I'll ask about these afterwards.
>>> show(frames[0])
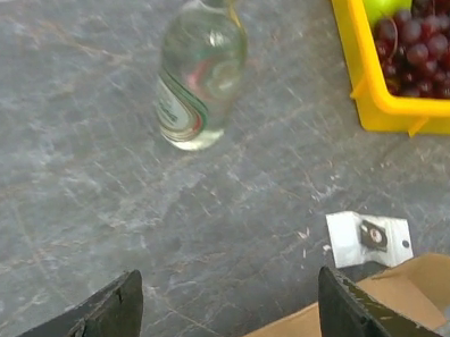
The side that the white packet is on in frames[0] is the right.
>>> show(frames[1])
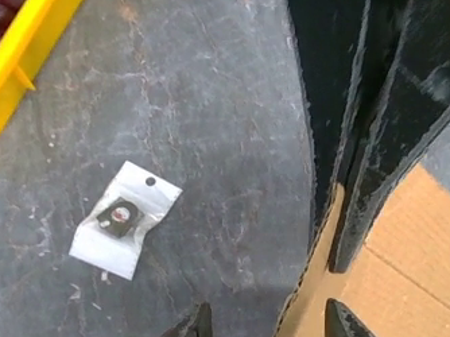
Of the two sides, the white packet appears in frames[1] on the left.
